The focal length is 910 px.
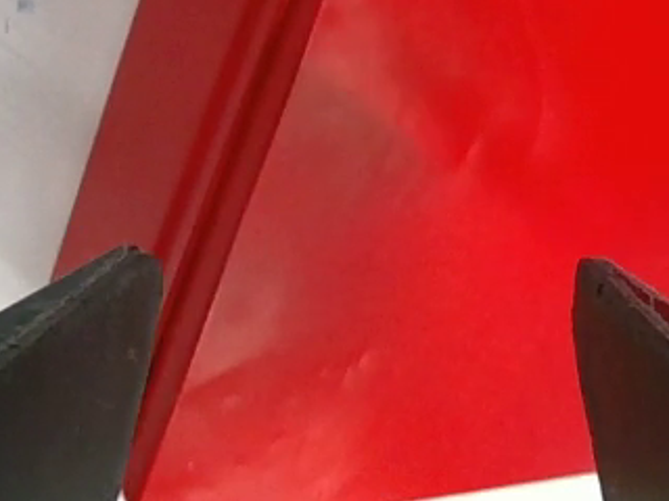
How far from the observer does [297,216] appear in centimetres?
17.7

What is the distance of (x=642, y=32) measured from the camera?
0.190 m

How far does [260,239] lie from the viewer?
0.176m

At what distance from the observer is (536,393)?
24.7 centimetres

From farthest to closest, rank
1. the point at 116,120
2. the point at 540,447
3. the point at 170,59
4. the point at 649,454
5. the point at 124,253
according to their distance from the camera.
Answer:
the point at 540,447 → the point at 116,120 → the point at 170,59 → the point at 124,253 → the point at 649,454

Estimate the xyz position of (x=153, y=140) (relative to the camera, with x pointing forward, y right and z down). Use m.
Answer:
(0.194, -0.038, -0.024)

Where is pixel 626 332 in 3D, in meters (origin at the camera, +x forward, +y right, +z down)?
(0.112, 0.036, 0.010)

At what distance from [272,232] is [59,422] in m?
0.071

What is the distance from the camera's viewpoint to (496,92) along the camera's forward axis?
0.181 m

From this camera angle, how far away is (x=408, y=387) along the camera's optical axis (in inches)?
8.67

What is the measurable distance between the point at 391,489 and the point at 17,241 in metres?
0.116

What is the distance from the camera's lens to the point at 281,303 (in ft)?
0.613

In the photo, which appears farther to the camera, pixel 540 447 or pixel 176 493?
pixel 540 447

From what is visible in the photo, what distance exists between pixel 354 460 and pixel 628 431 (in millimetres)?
122

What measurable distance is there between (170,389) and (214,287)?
26 millimetres

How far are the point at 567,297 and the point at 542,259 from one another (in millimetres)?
19

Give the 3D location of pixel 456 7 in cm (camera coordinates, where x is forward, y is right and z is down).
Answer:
(16.6, 2.3, -4.6)

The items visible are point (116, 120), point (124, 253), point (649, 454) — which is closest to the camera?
point (649, 454)

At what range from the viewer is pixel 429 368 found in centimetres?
22.0

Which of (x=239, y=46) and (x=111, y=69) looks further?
(x=111, y=69)

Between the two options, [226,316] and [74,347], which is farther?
[226,316]

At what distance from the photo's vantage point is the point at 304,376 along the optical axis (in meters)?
0.201

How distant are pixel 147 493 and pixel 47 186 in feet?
0.273
